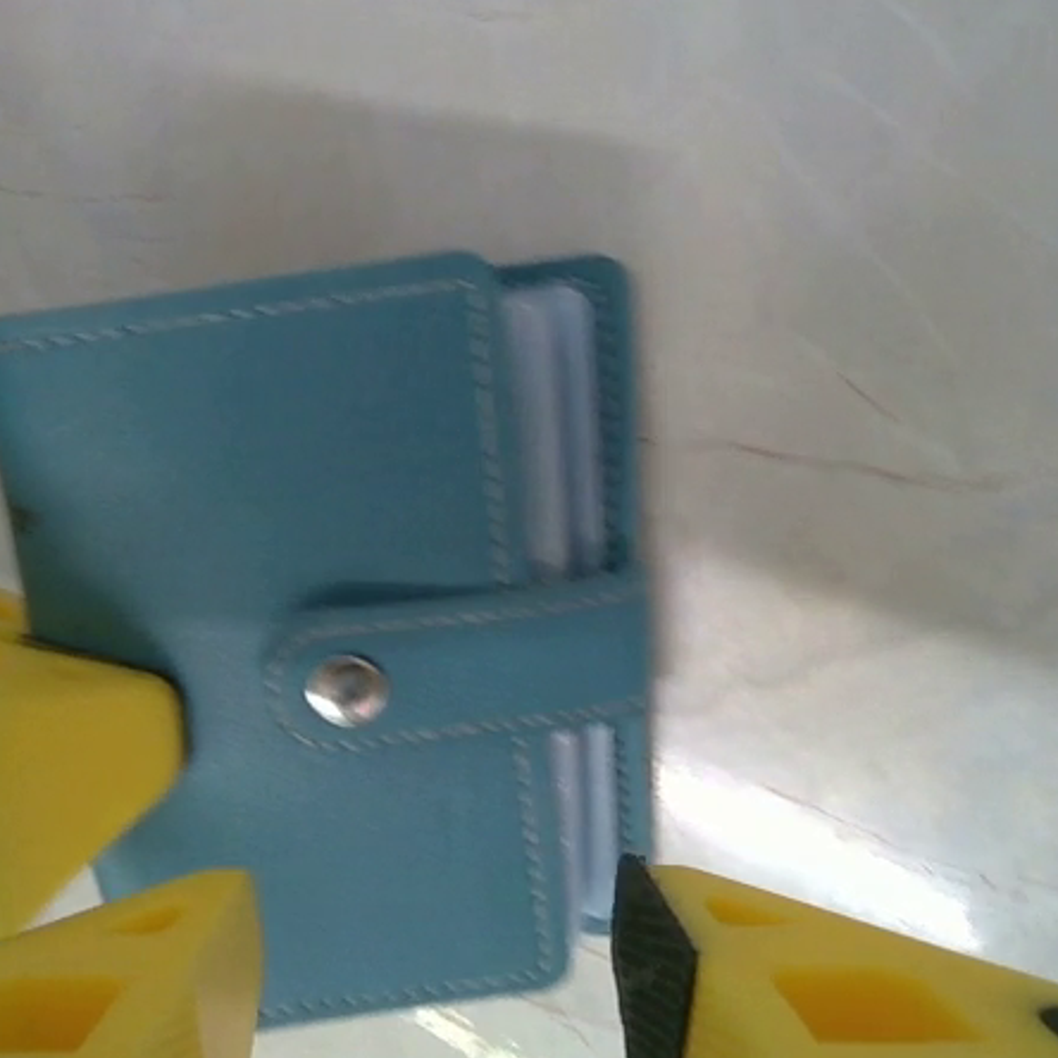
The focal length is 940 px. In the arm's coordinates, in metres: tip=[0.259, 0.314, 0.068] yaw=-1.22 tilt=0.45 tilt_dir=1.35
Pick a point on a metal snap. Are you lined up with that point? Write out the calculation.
Metal snap: pixel (346, 689)
Spot straight below the gripper: (547, 758)
Error right in the image: about -0.023 m
Error up in the image: about 0.012 m
Image right, in the arm's axes = (cos(yaw), sin(yaw)) = (cos(-1.22), sin(-1.22)) = (0.344, -0.939)
Image up, in the arm's axes = (-sin(yaw), cos(yaw)) = (0.939, 0.344)
Move = error right * image right + error up * image up = -0.023 * (0.344, -0.939) + 0.012 * (0.939, 0.344) = (0.003, 0.026) m
Goal = tip + move = (0.259, 0.314) + (0.003, 0.026) = (0.262, 0.340) m
Distance to move = sqrt(0.003^2 + 0.026^2) = 0.026 m
Lined up (within 0.02 m)? 0.026 >= 0.02, so no
